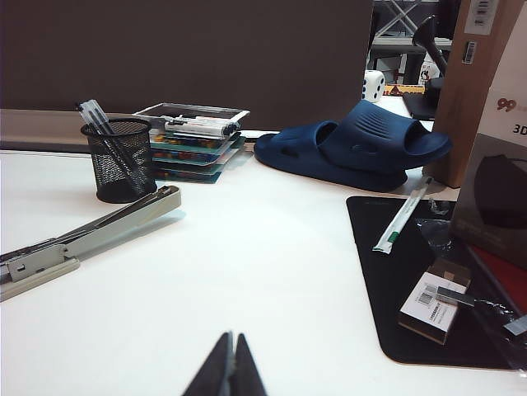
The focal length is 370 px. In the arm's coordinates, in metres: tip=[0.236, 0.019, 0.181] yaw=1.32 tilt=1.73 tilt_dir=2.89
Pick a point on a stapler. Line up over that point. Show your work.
Stapler: at (79, 240)
Going straight down, the gripper lands: below the picture
Error right in the picture ≈ -0.192 m
Error up in the picture ≈ 0.267 m
Picture right, in the arm's axes = (cos(yaw), sin(yaw)) = (cos(1.32), sin(1.32)) = (0.248, 0.969)
Picture up, in the arm's axes = (-sin(yaw), cos(yaw)) = (-0.969, 0.248)
Move = error right × picture right + error up × picture up = -0.192 × (0.248, 0.969) + 0.267 × (-0.969, 0.248) = (-0.306, -0.120) m
Goal = tip + move = (0.236, 0.019) + (-0.306, -0.120) = (-0.070, -0.101) m
Length of the move = √((-0.306)² + (-0.120)²) = 0.329 m
Lined up before the move (within 0.02 m)? 0.329 ≥ 0.02, so no
